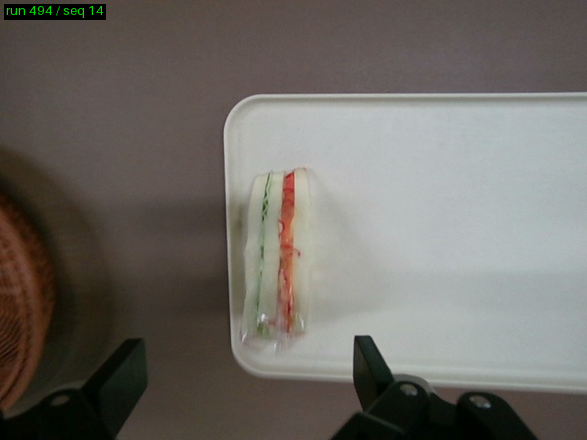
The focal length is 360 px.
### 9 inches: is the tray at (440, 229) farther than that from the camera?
yes

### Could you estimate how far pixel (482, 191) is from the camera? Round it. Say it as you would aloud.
twelve inches

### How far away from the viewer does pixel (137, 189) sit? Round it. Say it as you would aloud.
thirteen inches

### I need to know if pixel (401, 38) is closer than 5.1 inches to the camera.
no

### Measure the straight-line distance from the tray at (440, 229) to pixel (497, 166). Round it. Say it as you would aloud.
three inches

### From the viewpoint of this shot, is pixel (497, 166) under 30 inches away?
yes

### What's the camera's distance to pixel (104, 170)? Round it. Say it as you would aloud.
thirteen inches

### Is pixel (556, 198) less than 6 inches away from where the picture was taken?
no

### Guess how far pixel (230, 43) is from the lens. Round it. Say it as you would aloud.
twelve inches

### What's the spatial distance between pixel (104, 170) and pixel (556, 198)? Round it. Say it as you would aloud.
sixteen inches

